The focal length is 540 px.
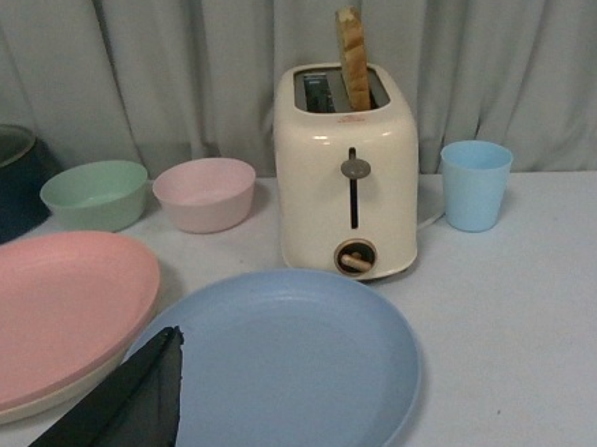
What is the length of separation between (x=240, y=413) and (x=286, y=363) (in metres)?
0.056

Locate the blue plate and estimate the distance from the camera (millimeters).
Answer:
[282, 378], 424 millimeters

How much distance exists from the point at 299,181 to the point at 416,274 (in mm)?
158

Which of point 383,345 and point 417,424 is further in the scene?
point 383,345

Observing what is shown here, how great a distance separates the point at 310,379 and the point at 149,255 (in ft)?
0.678

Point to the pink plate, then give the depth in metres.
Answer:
[17, 318], 0.508 metres

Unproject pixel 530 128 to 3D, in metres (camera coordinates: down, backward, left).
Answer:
(-0.117, -0.646, -0.287)

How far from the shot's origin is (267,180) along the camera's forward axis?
713 millimetres

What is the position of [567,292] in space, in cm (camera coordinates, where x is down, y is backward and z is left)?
(6.5, -49.4, -25.3)

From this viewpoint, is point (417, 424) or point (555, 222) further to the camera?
point (555, 222)

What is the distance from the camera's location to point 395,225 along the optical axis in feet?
1.591

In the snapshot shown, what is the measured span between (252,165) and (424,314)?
12.51 inches

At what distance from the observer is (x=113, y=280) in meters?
0.544

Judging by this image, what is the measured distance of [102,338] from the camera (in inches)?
18.78

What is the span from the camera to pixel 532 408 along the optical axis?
0.388 metres

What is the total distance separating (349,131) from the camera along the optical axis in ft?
1.466

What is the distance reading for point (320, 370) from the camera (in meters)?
0.429

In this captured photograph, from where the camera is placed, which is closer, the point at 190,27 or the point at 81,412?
the point at 81,412

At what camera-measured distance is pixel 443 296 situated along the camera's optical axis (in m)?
0.502
